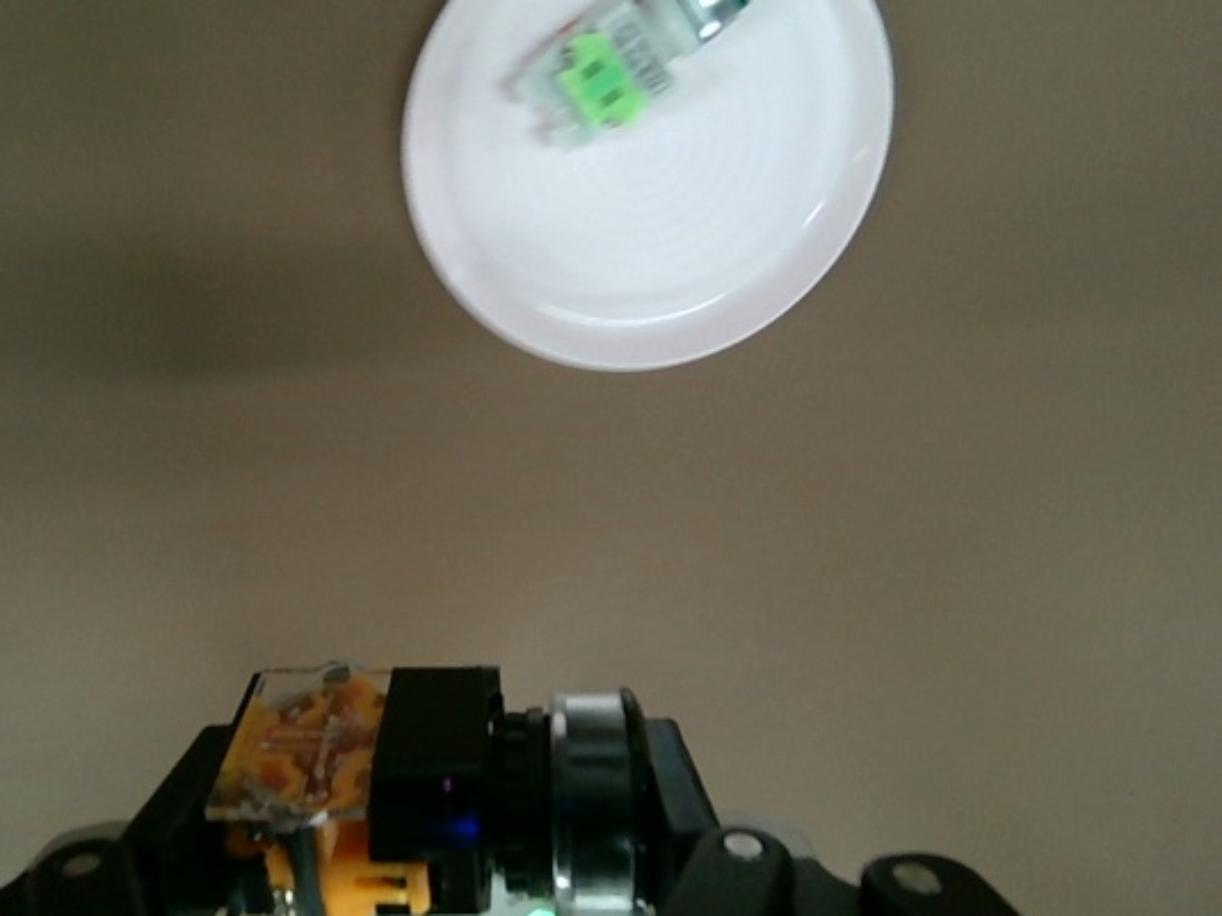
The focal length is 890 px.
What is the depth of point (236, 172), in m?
0.349
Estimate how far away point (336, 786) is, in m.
0.129
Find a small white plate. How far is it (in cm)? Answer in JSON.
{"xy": [640, 247], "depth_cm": 37.1}
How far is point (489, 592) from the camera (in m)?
0.477
